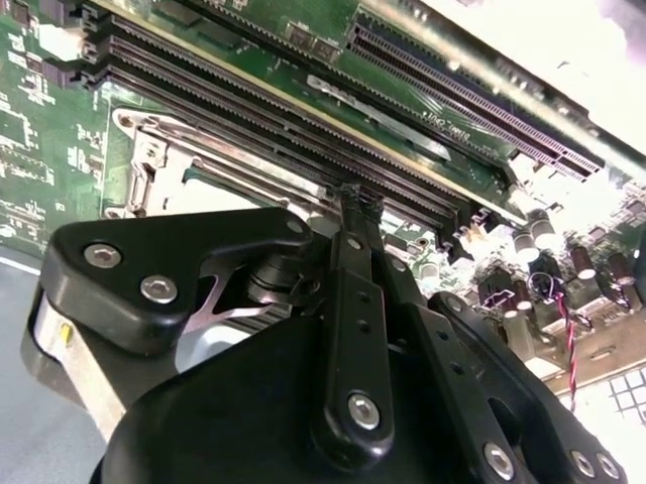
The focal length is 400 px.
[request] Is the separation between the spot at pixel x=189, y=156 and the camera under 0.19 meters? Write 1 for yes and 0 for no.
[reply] 1
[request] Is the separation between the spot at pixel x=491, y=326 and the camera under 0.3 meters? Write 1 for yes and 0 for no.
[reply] 1
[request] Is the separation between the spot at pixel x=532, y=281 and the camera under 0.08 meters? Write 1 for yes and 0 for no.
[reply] 0
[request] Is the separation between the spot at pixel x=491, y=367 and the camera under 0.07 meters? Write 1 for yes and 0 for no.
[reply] 0
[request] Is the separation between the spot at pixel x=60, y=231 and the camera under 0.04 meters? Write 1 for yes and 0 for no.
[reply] 0
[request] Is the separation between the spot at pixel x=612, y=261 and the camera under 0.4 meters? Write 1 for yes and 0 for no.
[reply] 1
